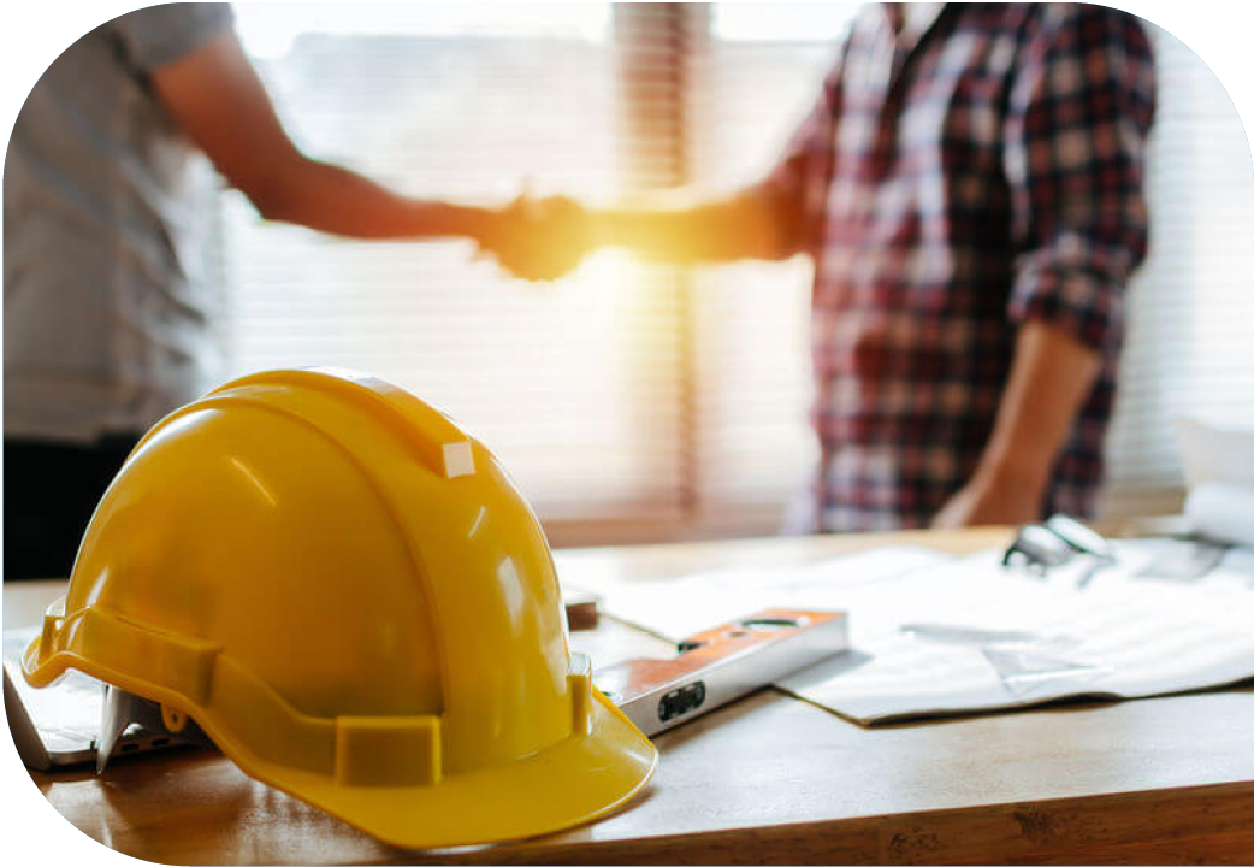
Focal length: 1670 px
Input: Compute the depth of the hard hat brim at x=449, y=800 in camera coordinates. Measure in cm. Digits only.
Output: 68.7
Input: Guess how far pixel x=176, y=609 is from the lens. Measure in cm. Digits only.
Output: 69.8
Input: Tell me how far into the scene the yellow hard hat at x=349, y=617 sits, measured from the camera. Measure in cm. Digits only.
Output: 68.8
